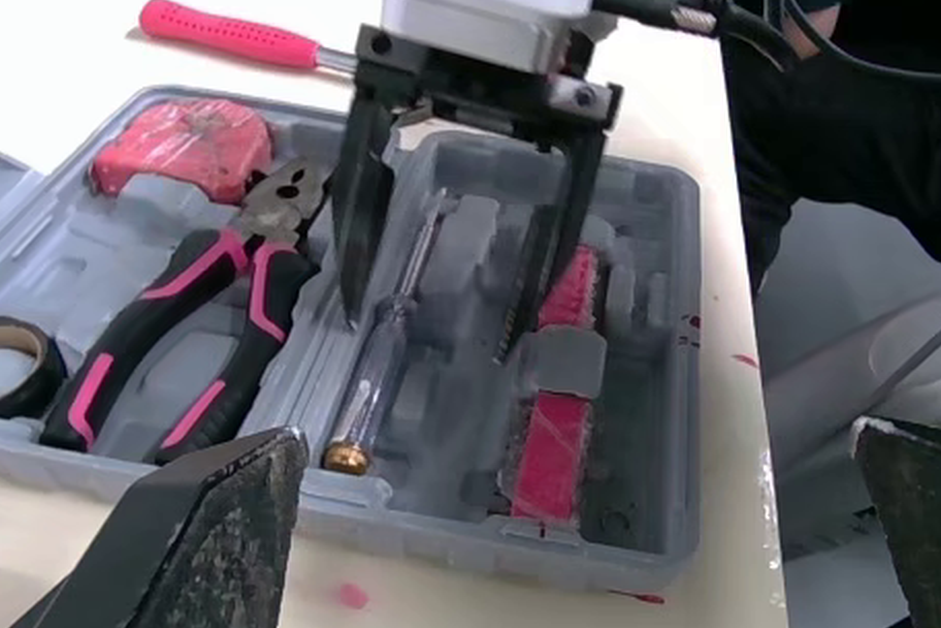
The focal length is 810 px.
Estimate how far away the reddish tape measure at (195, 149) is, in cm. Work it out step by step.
Actual size ≈ 6.3 cm
Edge pixels: (110, 142), (272, 156)
Size in the image = sqrt((272 - 110)^2 + (156 - 142)^2) = 163 px
Distance from the camera = focal length * actual size / size in the image = 810 * 6.3 / 163 = 31.3 cm
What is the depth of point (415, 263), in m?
0.286
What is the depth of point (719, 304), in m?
0.308
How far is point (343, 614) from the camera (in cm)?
20.7
